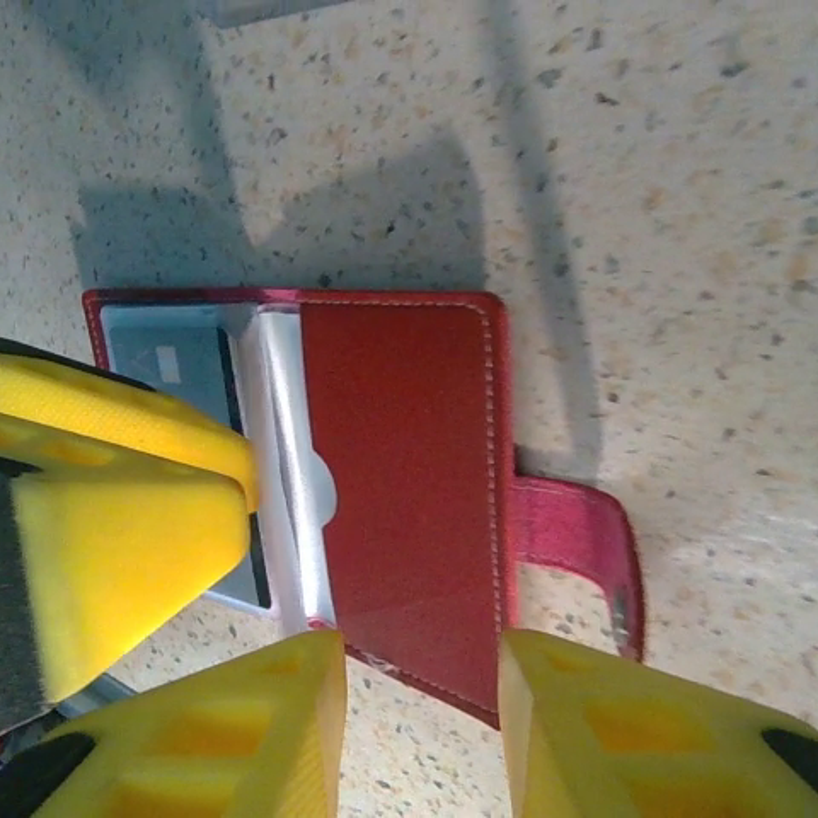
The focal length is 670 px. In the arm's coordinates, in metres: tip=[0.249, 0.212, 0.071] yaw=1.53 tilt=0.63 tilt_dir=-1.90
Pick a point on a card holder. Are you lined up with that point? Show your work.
Card holder: at (399, 518)
Spot straight below the gripper: (583, 510)
Offset right in the picture ≈ -0.043 m
Offset up in the picture ≈ -0.010 m
Picture right, in the arm's axes = (cos(yaw), sin(yaw)) = (cos(1.53), sin(1.53)) = (0.041, 0.999)
Picture up, in the arm's axes = (-sin(yaw), cos(yaw)) = (-0.999, 0.041)
Move = offset right × picture right + offset up × picture up = -0.043 × (0.041, 0.999) + (-0.010) × (-0.999, 0.041) = (0.008, -0.043) m
Goal = tip + move = (0.249, 0.212) + (0.008, -0.043) = (0.257, 0.169) m
Distance to move = √(0.008² + (-0.043)²) = 0.044 m
Lined up (within 0.02 m)? 0.044 ≥ 0.02, so no
